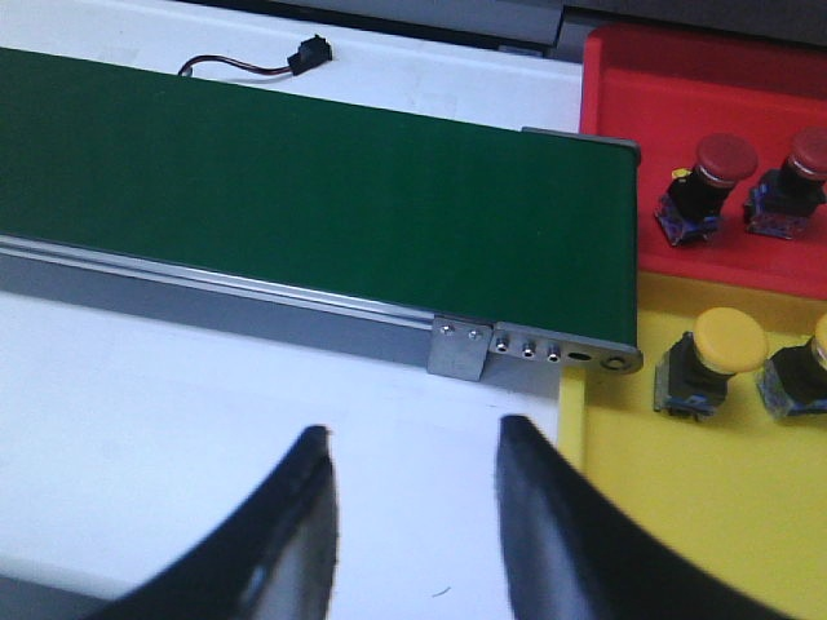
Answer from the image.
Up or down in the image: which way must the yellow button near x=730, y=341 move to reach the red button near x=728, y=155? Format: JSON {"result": "up"}
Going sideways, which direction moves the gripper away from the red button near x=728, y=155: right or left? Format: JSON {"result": "left"}
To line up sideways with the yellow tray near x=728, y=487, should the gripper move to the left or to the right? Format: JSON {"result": "right"}
